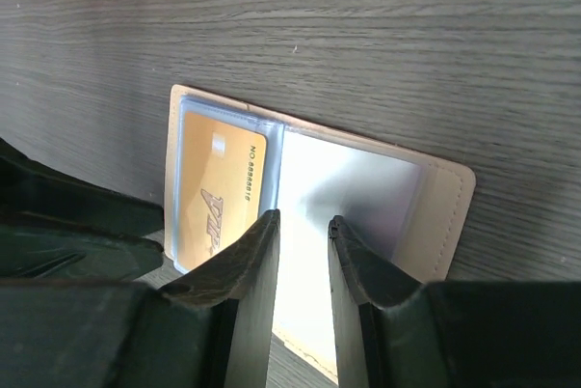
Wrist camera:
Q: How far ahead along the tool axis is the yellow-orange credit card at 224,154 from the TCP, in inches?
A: 1.5
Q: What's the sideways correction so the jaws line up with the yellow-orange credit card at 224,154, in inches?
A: left 1.5
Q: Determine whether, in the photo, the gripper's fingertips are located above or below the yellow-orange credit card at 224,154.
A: below
